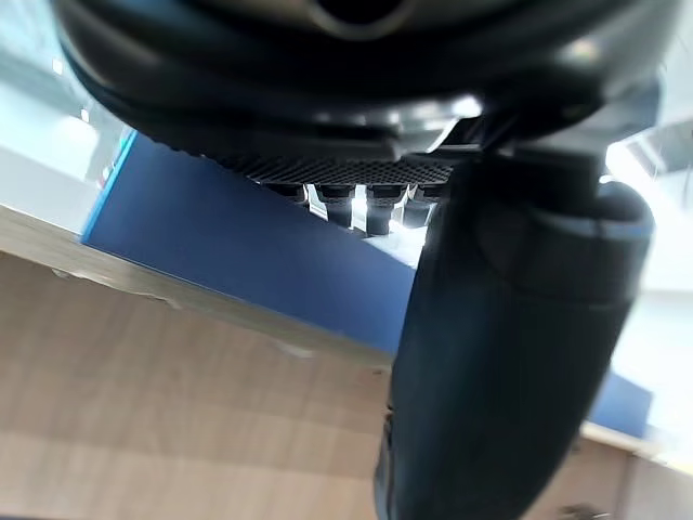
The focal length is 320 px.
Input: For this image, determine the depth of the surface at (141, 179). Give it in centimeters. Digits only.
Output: 8.3
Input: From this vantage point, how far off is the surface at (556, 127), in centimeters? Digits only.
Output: 4.6
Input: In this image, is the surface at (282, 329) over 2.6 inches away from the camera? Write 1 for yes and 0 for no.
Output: 1
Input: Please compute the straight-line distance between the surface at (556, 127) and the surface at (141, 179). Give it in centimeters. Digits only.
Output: 9.2
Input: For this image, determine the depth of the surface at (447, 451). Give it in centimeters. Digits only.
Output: 6.1
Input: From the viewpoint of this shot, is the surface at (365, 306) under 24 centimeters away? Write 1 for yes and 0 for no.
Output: 1
